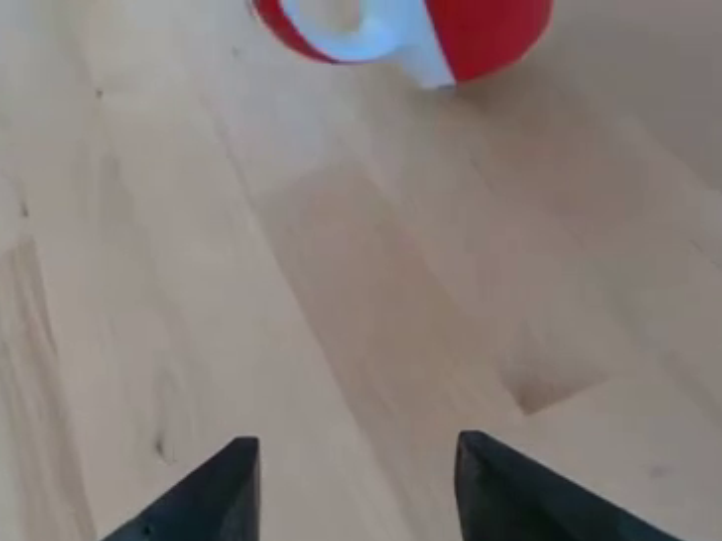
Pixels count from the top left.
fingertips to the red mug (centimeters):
16.8
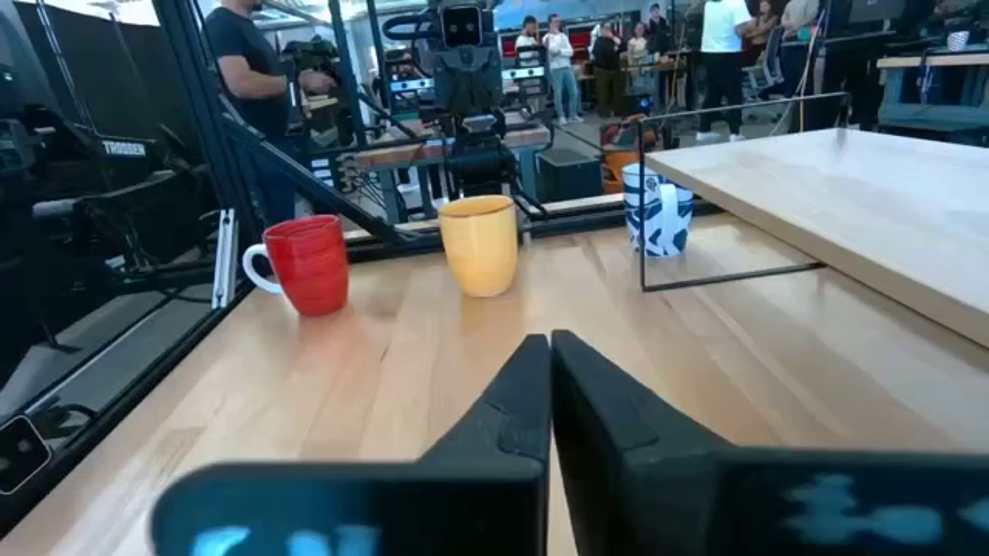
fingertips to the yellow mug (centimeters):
43.4
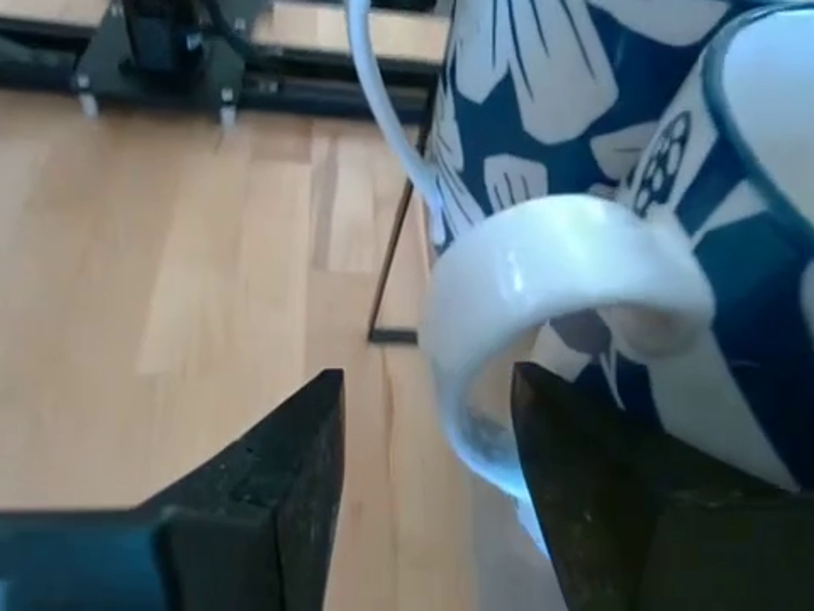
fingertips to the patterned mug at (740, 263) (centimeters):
6.1
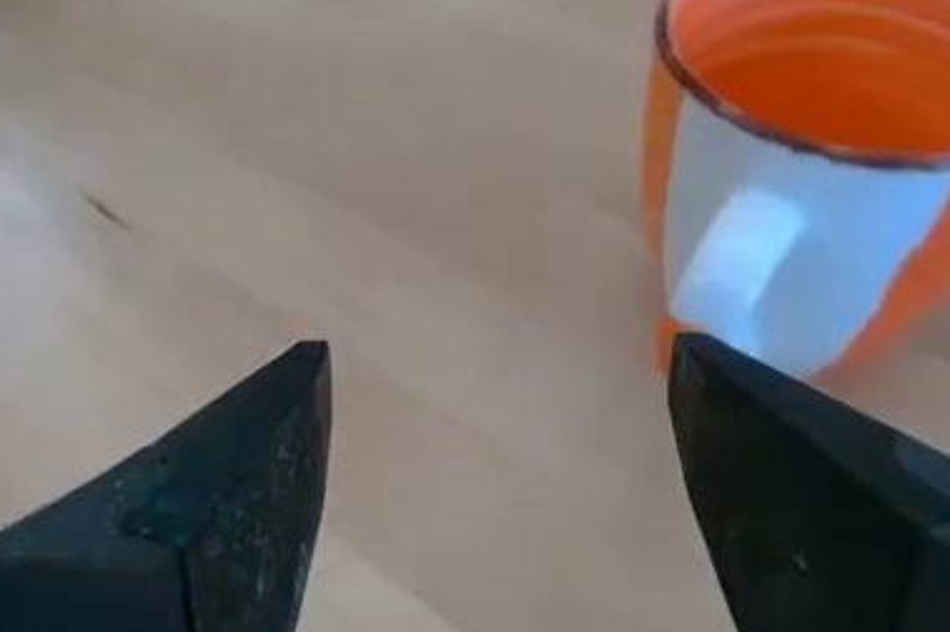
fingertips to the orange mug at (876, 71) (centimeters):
16.0
